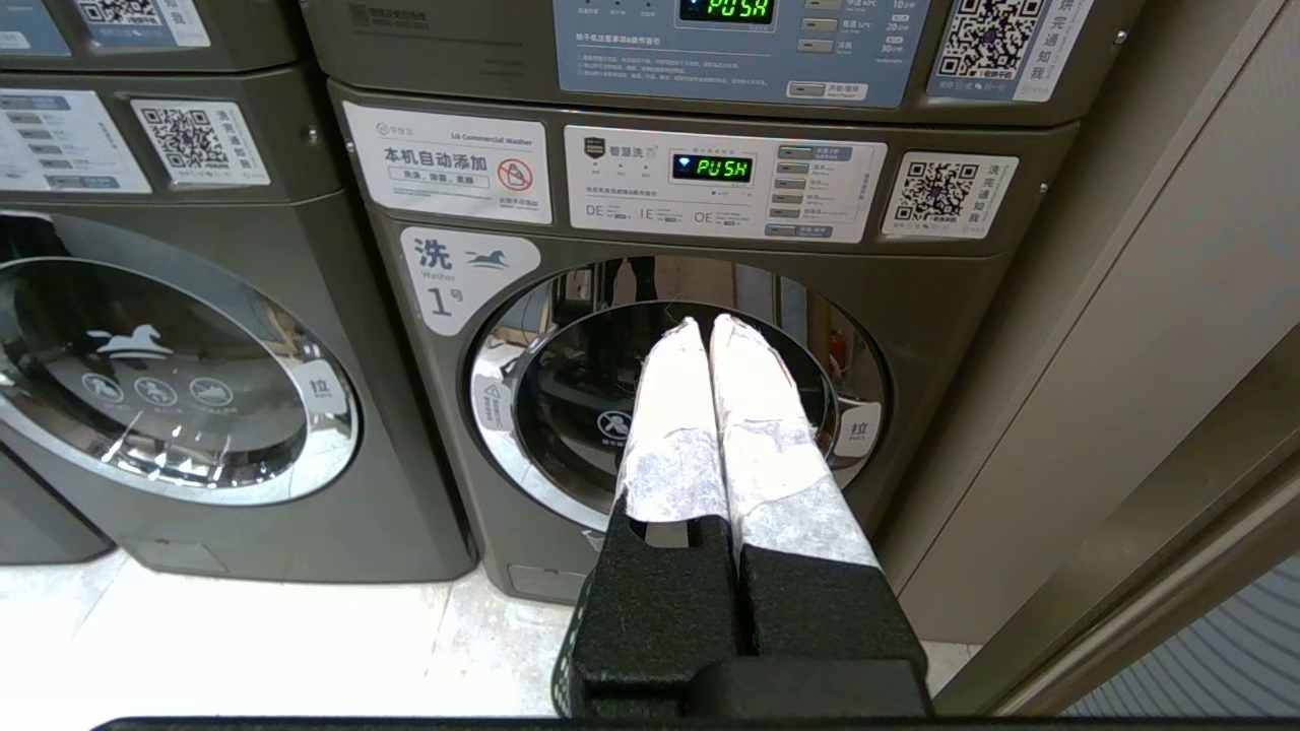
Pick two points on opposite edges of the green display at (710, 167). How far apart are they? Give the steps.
Actual size ~ 7.0 cm
Edge pixels: (672, 166), (751, 170)
Size in the image = sqrt((751 - 672)**2 + (170 - 166)**2) = 79 px
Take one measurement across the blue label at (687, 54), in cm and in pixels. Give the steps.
Actual size ~ 27.9 cm
Edge pixels: (558, 54), (914, 54)
Size in the image = 914 - 558 = 356 px
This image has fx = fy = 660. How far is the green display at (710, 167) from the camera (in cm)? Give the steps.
Depth = focal length * actual size / size in the image = 660 * 7.0 / 79 = 58.5 cm
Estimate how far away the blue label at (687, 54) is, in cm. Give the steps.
Depth = focal length * actual size / size in the image = 660 * 27.9 / 356 = 51.7 cm
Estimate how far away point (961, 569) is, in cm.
105.5
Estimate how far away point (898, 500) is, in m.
1.046
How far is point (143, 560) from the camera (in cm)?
123.5
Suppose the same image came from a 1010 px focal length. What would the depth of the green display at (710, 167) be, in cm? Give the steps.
Depth = focal length * actual size / size in the image = 1010 * 7.0 / 79 = 89.5 cm
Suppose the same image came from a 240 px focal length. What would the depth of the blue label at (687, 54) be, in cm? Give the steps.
Depth = focal length * actual size / size in the image = 240 * 27.9 / 356 = 18.8 cm
